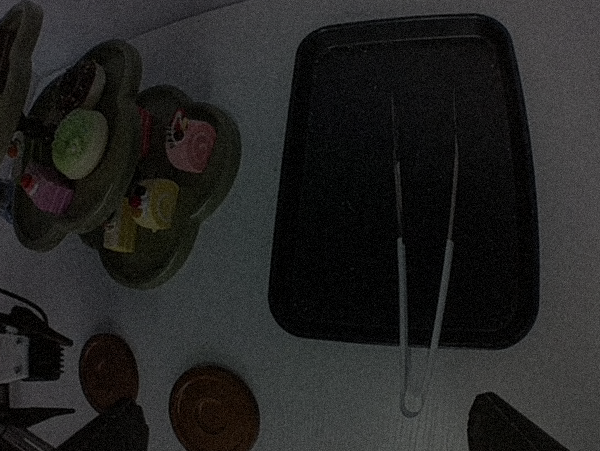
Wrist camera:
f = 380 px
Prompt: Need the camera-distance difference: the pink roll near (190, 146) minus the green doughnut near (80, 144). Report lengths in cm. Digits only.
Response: 11.5

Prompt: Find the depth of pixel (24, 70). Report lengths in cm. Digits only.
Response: 21.6

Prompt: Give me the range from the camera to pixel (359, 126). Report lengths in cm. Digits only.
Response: 38.5

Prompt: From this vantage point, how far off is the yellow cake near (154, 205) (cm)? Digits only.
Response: 40.7

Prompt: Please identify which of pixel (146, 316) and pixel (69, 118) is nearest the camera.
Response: pixel (69, 118)

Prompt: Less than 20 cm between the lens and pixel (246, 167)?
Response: no

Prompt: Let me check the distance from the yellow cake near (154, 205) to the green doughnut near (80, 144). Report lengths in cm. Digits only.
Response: 12.6

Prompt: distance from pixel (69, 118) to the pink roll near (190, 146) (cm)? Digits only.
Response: 14.1

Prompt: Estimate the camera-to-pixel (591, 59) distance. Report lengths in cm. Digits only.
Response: 30.8

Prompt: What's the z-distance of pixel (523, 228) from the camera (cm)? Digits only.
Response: 29.7

